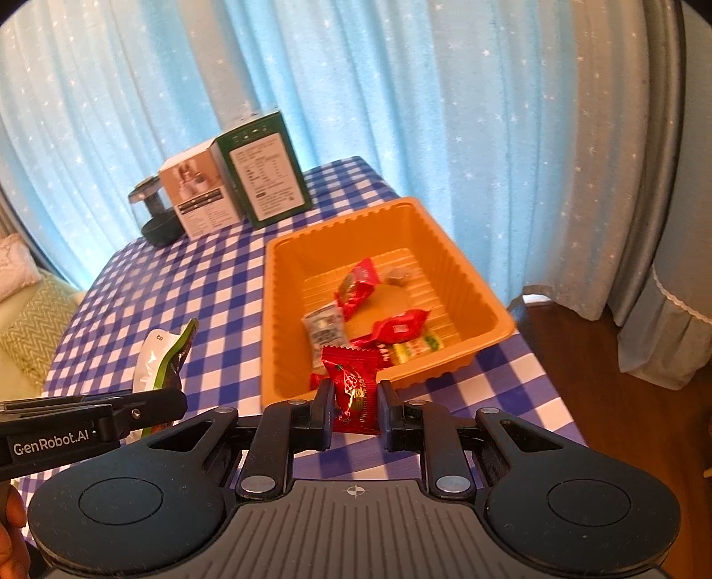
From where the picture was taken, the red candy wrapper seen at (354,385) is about 137 millimeters away.
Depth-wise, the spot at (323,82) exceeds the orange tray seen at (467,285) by 378 millimeters.
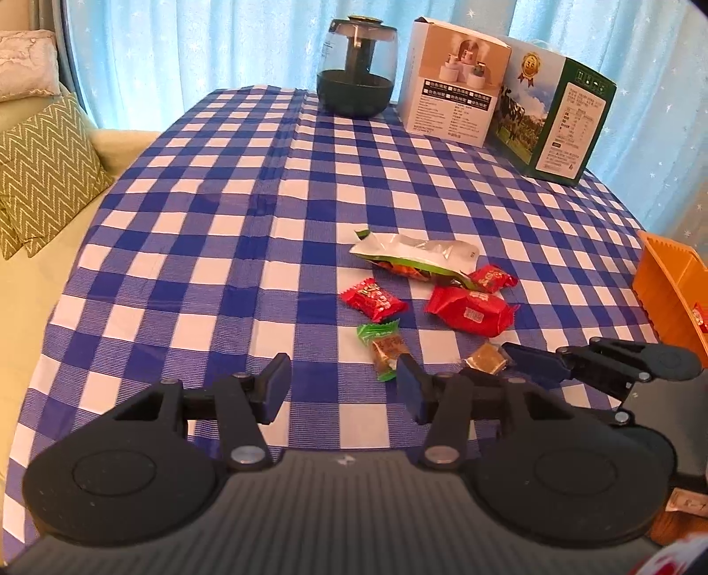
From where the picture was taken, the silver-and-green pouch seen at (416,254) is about 247 millimeters away.
